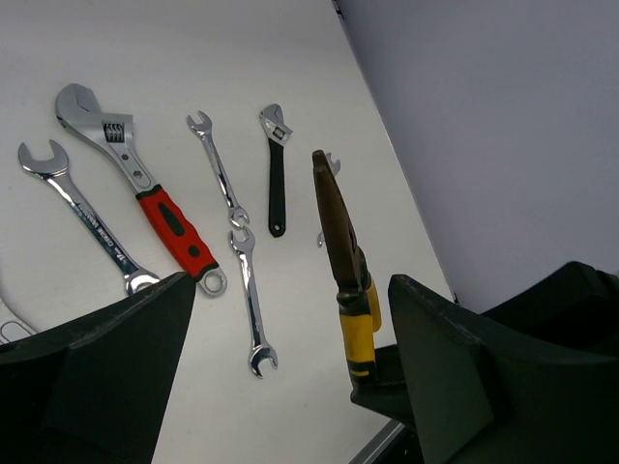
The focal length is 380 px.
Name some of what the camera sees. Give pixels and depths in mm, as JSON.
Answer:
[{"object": "black adjustable wrench", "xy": [276, 174], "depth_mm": 498}, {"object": "red-handled adjustable wrench", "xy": [145, 198], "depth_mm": 377}, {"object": "silver open-end wrench", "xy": [87, 217], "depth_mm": 347}]

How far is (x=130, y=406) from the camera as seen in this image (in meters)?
0.097

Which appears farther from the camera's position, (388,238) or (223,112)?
(388,238)

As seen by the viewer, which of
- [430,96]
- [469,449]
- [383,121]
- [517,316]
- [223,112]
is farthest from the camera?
[383,121]

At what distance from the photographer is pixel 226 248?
0.431 metres

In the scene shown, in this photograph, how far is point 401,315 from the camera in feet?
0.436

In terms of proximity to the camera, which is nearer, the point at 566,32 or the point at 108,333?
the point at 108,333

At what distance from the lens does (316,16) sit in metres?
0.648

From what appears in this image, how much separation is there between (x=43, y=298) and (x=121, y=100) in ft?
0.709

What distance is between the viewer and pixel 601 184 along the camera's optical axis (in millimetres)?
527

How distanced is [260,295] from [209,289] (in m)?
0.066

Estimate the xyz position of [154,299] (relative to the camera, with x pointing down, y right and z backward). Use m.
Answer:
(0.018, -0.045, -0.112)

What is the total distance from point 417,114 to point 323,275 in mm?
375

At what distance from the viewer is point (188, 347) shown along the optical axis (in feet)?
1.236

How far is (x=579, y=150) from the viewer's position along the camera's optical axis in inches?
21.03

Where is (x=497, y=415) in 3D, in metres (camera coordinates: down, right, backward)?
(0.032, 0.035, -0.068)

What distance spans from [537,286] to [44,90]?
1.417ft

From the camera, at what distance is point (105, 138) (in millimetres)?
369
